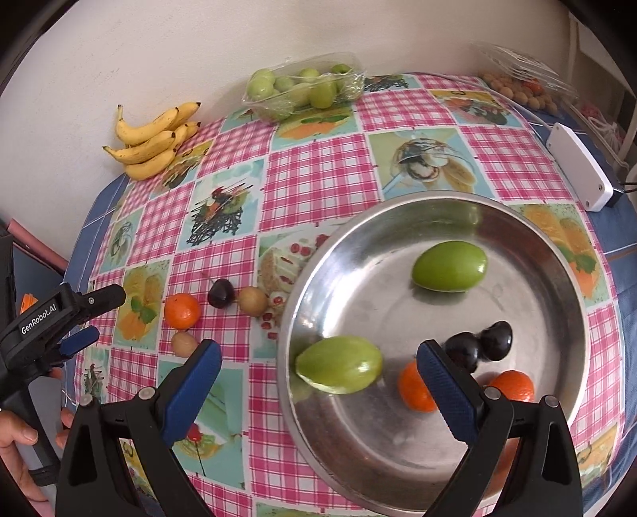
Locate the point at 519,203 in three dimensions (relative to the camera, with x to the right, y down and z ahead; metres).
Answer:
(0.199, -0.069, 0.172)

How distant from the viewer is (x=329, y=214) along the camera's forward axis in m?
0.224

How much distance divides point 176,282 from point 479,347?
0.968ft

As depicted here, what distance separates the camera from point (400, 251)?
18.7cm

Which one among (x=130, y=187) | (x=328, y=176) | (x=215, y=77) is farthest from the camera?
(x=130, y=187)

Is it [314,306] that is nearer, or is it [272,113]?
[314,306]

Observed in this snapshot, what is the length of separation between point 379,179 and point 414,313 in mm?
136

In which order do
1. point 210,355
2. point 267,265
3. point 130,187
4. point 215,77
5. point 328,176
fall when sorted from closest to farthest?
point 210,355
point 267,265
point 328,176
point 215,77
point 130,187

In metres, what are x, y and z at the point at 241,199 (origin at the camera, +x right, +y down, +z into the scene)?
(-0.089, -0.087, 0.268)

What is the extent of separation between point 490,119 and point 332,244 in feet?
0.970

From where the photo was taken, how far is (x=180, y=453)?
0.165 metres

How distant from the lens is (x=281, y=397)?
14.0cm

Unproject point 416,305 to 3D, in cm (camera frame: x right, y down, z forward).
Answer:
(7.4, 2.4, 17.2)

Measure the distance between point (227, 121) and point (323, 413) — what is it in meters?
0.491

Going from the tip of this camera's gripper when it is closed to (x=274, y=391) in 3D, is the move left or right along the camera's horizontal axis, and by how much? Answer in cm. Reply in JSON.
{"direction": "left", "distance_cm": 3.5}

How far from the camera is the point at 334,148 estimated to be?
0.260 m

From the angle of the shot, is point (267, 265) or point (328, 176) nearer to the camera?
point (267, 265)

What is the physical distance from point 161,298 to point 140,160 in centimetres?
33.7

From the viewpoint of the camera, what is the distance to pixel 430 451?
4.90 inches

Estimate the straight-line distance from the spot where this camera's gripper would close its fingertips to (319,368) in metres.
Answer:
0.022

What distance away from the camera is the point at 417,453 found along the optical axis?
127mm

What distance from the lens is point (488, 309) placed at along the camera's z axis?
0.500 feet

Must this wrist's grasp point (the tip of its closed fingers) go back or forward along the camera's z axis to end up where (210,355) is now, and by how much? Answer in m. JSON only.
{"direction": "back", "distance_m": 0.034}

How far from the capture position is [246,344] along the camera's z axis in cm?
19.6

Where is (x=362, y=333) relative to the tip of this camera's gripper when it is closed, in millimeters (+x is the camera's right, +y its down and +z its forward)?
(32, 8, 45)

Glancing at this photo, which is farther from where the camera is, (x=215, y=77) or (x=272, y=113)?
(x=215, y=77)

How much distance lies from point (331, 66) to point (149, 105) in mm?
384
